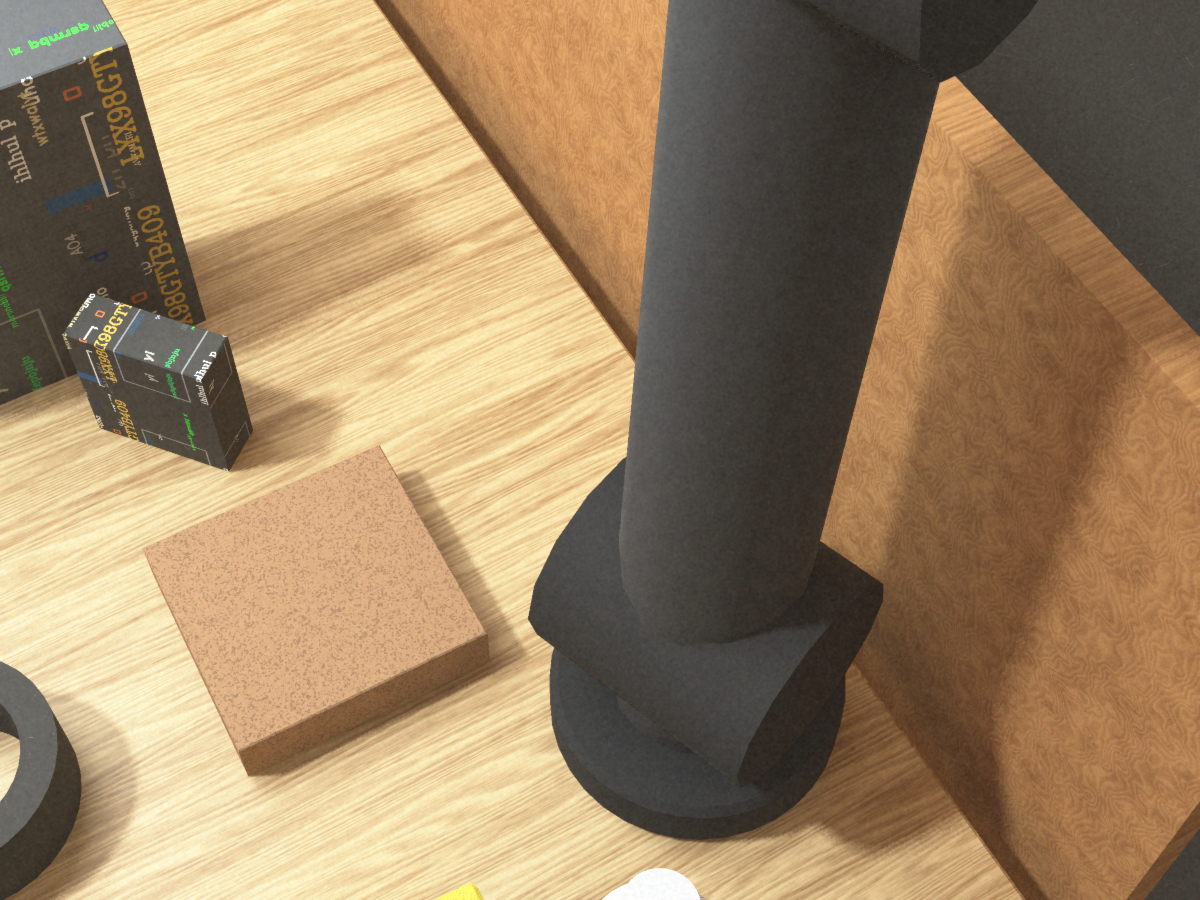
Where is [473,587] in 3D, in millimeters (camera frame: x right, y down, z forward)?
(-65, 70, 931)

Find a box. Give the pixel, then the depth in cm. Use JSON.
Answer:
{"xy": [160, 381], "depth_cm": 91.2}

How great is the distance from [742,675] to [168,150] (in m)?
0.541

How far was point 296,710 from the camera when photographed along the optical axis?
0.859m

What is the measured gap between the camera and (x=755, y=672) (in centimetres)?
74.7

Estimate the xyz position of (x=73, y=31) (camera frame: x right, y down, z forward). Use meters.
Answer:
(-0.245, -0.195, 0.846)

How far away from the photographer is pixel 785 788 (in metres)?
0.838

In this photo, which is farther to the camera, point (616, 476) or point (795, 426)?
point (616, 476)

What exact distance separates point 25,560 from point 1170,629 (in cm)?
57.1

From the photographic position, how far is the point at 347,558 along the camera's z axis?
90.4 centimetres

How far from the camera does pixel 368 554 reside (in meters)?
0.906

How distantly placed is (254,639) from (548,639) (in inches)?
6.15

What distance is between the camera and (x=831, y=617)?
751 millimetres

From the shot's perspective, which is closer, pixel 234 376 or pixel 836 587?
pixel 836 587

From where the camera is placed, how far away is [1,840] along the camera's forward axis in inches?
31.68

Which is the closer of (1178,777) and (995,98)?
(1178,777)

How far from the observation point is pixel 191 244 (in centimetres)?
105.2

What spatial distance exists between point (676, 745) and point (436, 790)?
0.121 meters
